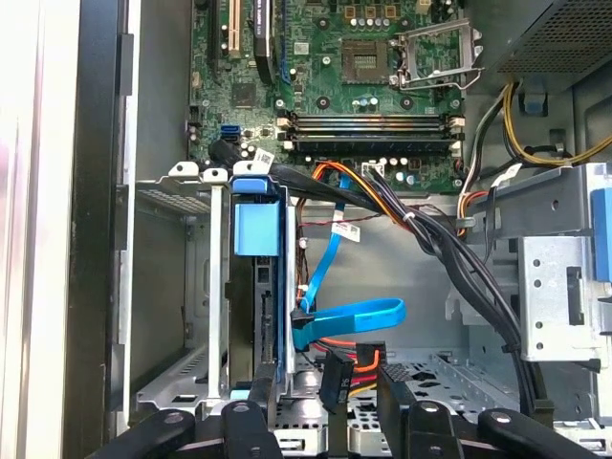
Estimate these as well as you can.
### Estimate the distance between the camera and the spot at [319, 94]. (Unit: inches) Just the number.
13

### Estimate the distance between the camera and the spot at [432, 31]. (Unit: inches) Just the number.
13

### Estimate the distance between the camera and the spot at [394, 381]. (Unit: inches) Just the number.
5

### Estimate the distance between the camera and the spot at [588, 69]. (Unit: inches) Just the number.
12

### Estimate the distance between the camera and the spot at [184, 78]. (Unit: inches) Just the number.
13

### Estimate the distance between the camera and the spot at [505, 209]. (Unit: inches) Just the number.
10

### distance camera the spot at [284, 19]
(Unit: inches) Just the number.
13

